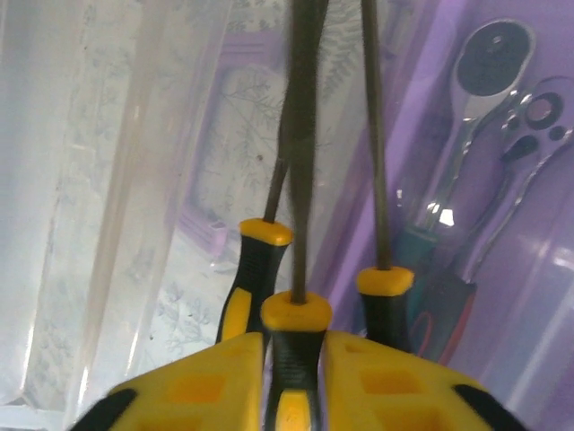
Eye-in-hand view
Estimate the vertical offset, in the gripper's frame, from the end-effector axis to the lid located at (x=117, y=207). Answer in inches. down 1.5 in
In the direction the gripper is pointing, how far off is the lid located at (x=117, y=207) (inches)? 7.1 in
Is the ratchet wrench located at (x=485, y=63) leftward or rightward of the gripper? right
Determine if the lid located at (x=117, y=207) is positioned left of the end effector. yep
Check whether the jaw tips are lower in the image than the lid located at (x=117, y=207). yep
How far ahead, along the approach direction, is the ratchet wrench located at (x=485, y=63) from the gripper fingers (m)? 0.082 m
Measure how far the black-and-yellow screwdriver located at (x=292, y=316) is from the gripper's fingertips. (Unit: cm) 1.6 cm
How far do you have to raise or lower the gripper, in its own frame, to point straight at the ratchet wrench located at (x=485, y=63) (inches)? up 2.7 in
